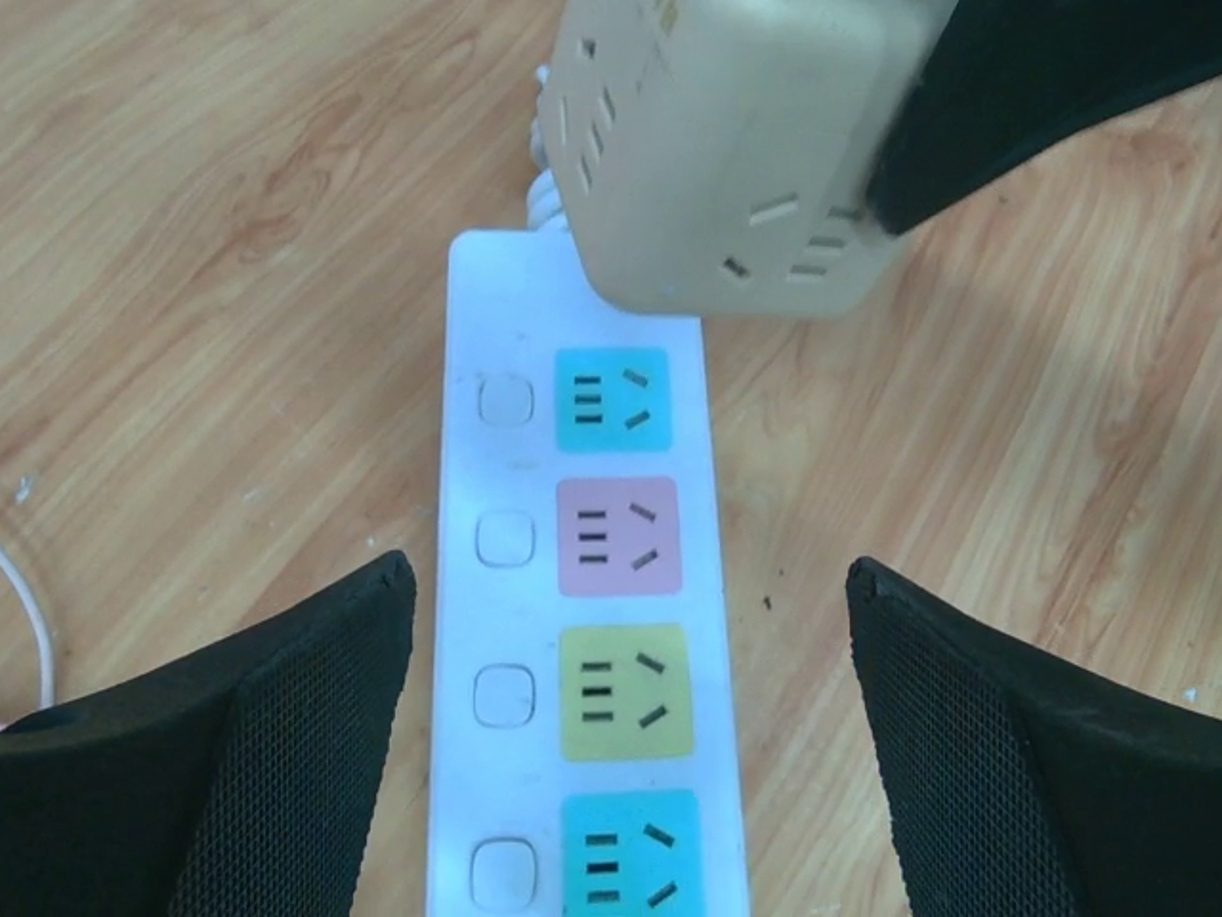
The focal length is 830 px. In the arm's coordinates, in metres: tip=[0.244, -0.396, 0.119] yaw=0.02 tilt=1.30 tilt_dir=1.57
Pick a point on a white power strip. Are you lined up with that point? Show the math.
White power strip: pixel (585, 759)
Where the gripper would land if it went straight down: (608, 654)
Gap right in the picture ≈ -0.005 m
Gap up in the picture ≈ -0.026 m
Picture right, in the arm's axes = (cos(yaw), sin(yaw)) = (cos(0.02), sin(0.02)) = (1.000, 0.020)
Picture up, in the arm's axes = (-sin(yaw), cos(yaw)) = (-0.020, 1.000)
Move = gap right × picture right + gap up × picture up = -0.005 × (1.000, 0.020) + (-0.026) × (-0.020, 1.000) = (-0.004, -0.026) m
Target = tip + move = (0.244, -0.396) + (-0.004, -0.026) = (0.240, -0.422) m
Distance to move = √((-0.004)² + (-0.026)²) = 0.026 m
Lined up (within 0.02 m)? 0.026 ≥ 0.02, so no
